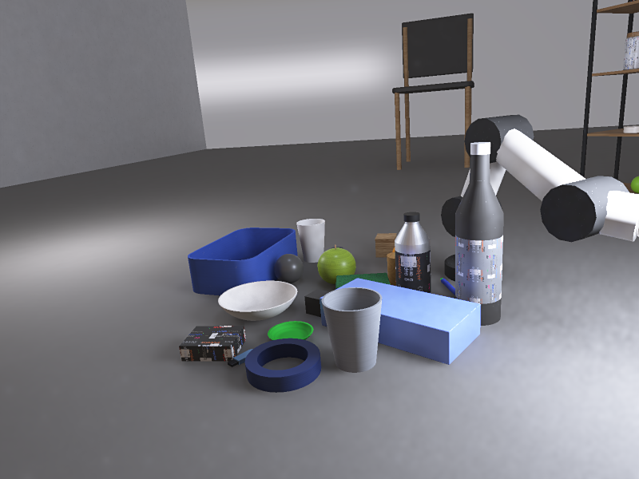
distance camera to the box at pixel column 212, row 343 ... 73.4 centimeters
the point at column 49, row 257-the block at pixel column 384, row 243 closer to camera ... the block at pixel column 384, row 243
measured depth of the cup at pixel column 311, row 239 ... 115.0 centimeters
range to the bin at pixel column 240, row 248 ... 123.8 centimeters
estimated depth of the point at column 146, row 281 ... 113.4 centimeters
